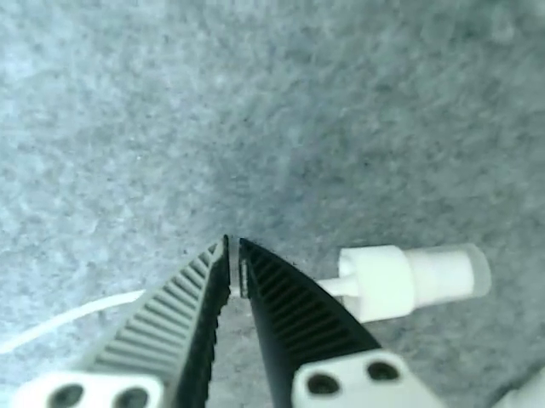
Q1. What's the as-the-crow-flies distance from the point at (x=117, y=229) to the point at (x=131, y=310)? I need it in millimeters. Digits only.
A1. 38

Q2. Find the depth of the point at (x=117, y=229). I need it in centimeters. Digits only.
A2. 12.6

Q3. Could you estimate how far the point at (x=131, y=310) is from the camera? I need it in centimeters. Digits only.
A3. 9.7

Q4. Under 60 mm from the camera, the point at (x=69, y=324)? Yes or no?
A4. no

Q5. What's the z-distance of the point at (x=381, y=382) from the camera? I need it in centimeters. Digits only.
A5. 7.4

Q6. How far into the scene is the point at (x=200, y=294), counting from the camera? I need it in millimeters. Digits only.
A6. 102

